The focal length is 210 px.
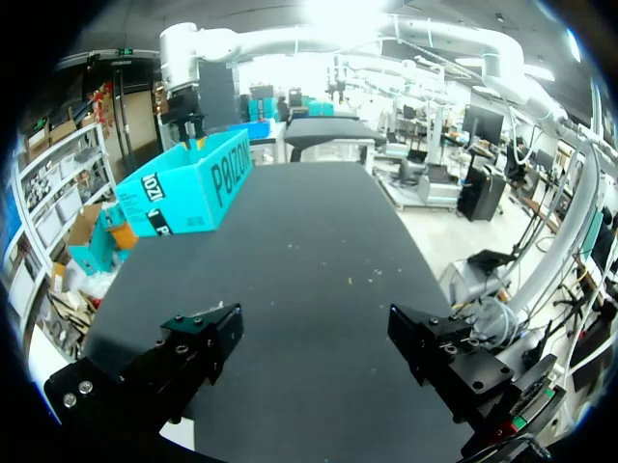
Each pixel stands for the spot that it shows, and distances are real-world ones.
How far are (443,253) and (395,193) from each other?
2.702 feet

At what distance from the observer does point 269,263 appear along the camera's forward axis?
13.53 inches

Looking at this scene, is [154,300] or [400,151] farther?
[400,151]

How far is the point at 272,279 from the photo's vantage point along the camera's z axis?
316 mm

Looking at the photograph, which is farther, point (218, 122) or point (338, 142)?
point (218, 122)

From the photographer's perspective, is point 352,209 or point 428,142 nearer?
point 352,209

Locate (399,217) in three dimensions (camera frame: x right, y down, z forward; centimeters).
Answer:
(20.0, -4.5, 45.0)

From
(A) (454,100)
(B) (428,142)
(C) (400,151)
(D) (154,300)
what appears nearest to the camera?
(D) (154,300)

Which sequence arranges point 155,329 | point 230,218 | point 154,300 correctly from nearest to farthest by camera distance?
point 155,329
point 154,300
point 230,218

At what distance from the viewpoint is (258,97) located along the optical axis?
1.528 meters

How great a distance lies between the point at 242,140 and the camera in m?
0.584

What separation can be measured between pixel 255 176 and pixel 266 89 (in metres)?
1.469

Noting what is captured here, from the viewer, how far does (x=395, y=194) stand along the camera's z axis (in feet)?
6.231

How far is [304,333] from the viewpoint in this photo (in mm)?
244

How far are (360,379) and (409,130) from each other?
4.310 m

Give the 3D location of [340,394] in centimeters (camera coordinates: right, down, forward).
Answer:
(3.0, 17.7, 17.9)

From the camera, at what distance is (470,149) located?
1.511m

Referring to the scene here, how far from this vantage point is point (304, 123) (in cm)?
173.1

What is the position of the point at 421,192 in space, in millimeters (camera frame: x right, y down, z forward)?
(1073, -444, 1808)

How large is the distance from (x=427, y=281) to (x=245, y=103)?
1.980 metres

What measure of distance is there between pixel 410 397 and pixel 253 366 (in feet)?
0.638

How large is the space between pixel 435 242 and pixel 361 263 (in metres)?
1.413

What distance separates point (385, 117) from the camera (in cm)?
347.7
